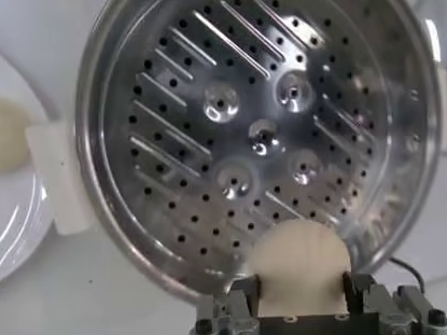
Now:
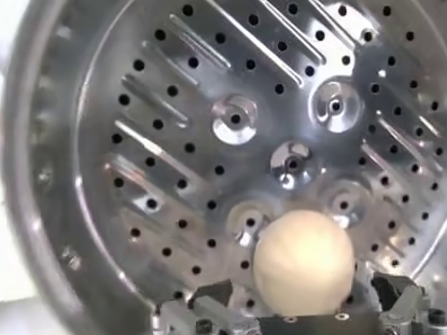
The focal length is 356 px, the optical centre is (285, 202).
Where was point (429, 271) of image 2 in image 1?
[368, 216]
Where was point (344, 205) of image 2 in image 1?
[303, 166]
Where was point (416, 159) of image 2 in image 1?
[354, 131]
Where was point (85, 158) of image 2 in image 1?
[110, 134]
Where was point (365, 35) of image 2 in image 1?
[312, 40]
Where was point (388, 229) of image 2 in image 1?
[337, 185]
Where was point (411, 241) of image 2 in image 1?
[355, 193]
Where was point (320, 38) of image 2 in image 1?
[280, 42]
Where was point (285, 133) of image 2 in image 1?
[257, 113]
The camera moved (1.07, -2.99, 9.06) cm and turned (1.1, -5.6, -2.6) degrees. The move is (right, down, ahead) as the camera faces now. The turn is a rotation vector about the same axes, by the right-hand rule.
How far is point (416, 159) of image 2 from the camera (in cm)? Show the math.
Same point in image 1: (354, 131)
Lens distortion: small
With the camera's turn undone = (354, 131) rotated by (-1.1, 5.6, 2.6) degrees = (394, 140)
Parallax in x = 394 − 416 = -22 px
Pixels from centre = 394 − 285 = 109 px
Depth = (focal length × move right − pixels from centre × move ahead) / parallax = (356 × 1.07 − 109 × 9.06) / (-22) = (380.92 − 987.54) / (-22) = -606.62 / (-22) = 27.6 cm
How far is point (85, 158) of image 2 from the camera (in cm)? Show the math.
Same point in image 1: (110, 134)
Lens distortion: small
With the camera's turn undone = (110, 134) rotated by (-1.1, 5.6, 2.6) degrees = (155, 137)
Parallax in x = 155 − 85 = 70 px
Pixels from centre = 155 − 285 = -130 px
Depth = (focal length × move right − pixels from centre × move ahead) / parallax = (356 × 1.07 − (-130) × 9.06) / 70 = (380.92 − (-1177.8)) / 70 = 1558.72 / 70 = 22.3 cm
